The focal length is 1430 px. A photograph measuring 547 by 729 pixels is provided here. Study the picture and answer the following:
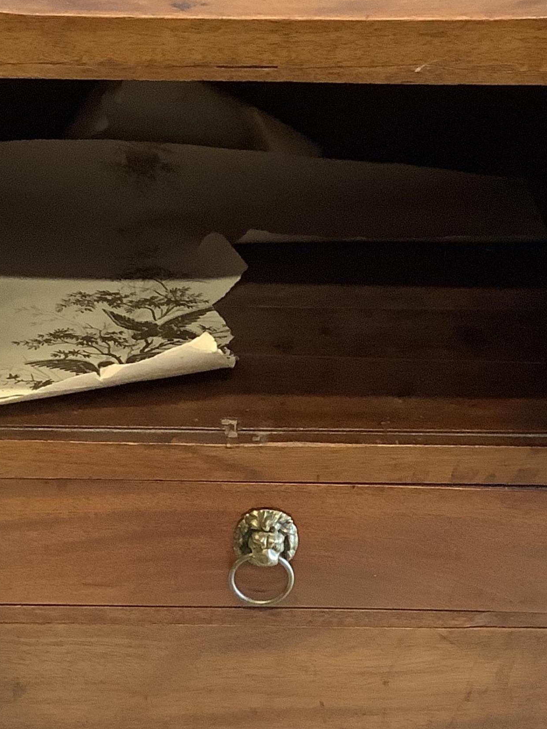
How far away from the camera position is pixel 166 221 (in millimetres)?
1204

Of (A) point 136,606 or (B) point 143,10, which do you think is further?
(A) point 136,606

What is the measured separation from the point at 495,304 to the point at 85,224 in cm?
34

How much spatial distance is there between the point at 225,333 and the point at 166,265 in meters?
0.10

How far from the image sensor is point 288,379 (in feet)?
3.45

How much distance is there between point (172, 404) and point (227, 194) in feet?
0.92

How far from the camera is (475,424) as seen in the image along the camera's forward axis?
1003mm

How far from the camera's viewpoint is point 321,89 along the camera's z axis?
135 cm

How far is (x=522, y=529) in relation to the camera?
40.4 inches

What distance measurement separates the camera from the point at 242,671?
109cm

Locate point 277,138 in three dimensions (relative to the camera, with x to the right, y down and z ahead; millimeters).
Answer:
(3, -202, 1285)

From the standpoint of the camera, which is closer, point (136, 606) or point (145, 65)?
point (145, 65)

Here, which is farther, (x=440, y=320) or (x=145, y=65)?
(x=440, y=320)

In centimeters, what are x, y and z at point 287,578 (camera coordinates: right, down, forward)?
(1, 16, 104)

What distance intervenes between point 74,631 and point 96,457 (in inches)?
6.2

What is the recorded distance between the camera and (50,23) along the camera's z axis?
867mm

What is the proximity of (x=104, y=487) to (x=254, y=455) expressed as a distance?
0.11 m

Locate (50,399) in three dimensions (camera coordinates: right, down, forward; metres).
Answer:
(-0.16, 0.03, 1.03)

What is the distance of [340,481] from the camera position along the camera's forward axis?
1.01 metres

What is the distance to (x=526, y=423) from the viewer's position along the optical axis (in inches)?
39.6

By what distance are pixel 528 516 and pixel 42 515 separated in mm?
350
